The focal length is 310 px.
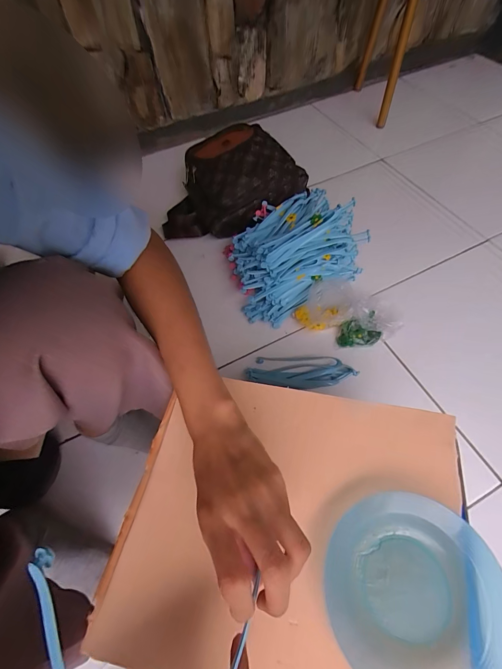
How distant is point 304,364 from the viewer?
0.607 meters

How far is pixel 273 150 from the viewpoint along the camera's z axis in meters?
0.706

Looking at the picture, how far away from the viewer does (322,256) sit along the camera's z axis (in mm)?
607

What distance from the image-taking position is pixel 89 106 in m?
0.865

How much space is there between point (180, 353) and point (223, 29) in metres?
0.998

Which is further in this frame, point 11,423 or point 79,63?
point 79,63

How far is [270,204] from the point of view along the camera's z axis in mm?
715

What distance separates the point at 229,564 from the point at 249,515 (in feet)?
0.094

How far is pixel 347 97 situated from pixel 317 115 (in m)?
0.155

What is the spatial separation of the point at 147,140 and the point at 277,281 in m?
0.674

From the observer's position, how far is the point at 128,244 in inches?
11.34

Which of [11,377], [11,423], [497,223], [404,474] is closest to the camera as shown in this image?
[11,377]

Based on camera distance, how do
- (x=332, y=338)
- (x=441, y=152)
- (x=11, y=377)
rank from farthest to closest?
(x=441, y=152)
(x=332, y=338)
(x=11, y=377)

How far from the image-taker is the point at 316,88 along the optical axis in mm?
1061

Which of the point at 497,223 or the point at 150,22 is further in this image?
the point at 497,223

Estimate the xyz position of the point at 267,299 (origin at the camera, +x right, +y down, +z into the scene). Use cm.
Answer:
(3.3, -7.1, 64.3)

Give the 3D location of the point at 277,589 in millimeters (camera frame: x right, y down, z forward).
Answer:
(15, 142, 175)

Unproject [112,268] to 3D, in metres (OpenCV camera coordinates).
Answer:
(-0.126, -0.059, 0.285)

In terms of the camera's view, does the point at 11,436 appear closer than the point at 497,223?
Yes

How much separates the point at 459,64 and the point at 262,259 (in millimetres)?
1111

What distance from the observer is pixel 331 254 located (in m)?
0.625

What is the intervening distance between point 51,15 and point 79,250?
33.80 inches

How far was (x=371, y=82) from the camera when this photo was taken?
1128 mm
